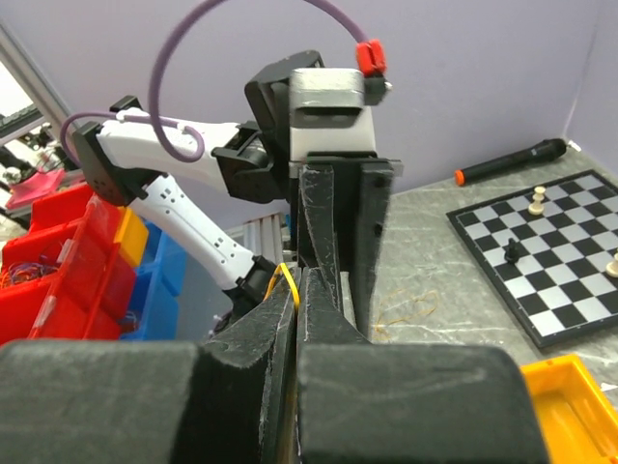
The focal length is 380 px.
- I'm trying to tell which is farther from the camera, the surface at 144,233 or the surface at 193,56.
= surface at 144,233
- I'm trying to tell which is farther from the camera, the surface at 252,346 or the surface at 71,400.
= surface at 252,346
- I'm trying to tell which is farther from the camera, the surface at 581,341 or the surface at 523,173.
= surface at 523,173
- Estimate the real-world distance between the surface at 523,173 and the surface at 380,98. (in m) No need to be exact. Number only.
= 0.74
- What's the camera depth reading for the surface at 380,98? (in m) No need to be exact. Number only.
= 0.23
